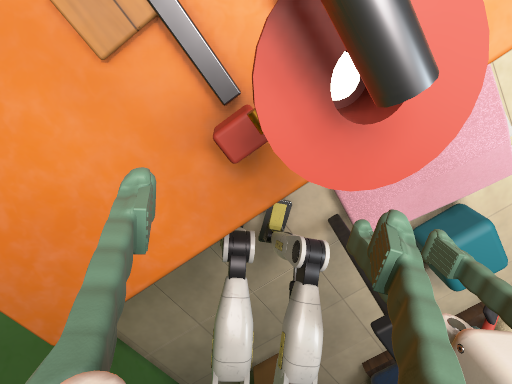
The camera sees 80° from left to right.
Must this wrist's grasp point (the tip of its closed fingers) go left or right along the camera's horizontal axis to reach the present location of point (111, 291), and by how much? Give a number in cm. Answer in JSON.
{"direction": "left", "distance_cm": 5.0}

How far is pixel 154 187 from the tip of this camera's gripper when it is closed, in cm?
6.3

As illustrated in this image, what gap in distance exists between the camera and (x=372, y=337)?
1772 mm

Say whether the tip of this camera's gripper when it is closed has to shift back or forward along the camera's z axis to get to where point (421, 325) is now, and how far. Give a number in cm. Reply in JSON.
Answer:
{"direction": "back", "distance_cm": 7.6}

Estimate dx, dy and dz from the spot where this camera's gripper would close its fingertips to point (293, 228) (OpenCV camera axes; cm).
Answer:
(17.1, 16.0, 125.1)

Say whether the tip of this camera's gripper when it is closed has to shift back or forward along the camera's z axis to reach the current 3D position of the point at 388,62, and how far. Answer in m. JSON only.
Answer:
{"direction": "back", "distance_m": 0.022}

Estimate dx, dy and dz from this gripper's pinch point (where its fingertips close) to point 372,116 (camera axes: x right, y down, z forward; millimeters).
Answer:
(88, -73, 68)

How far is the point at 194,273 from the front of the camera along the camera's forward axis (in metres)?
1.486

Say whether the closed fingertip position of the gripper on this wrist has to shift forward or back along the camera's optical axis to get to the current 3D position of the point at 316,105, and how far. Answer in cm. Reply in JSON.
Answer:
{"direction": "forward", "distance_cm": 4.4}

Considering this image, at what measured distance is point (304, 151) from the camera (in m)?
0.233

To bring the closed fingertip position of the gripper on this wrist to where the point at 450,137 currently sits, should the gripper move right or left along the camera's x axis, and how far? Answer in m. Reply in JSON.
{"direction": "right", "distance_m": 0.147}

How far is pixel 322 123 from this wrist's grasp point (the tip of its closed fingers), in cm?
9.1

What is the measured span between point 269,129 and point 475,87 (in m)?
0.155

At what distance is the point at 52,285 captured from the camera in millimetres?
591

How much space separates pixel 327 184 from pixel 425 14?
13.2 centimetres

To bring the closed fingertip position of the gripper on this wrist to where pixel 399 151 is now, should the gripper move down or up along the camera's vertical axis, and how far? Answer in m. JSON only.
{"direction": "up", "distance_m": 0.044}

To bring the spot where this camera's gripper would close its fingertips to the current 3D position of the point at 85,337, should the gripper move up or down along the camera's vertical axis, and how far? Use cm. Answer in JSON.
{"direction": "down", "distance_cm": 2.4}

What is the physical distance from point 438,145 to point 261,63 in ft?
0.503

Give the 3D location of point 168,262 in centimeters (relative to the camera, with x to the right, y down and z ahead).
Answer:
(-17.1, 13.7, 59.1)

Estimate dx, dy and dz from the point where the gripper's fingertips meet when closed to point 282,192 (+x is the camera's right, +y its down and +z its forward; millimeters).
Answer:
(42, -11, 374)
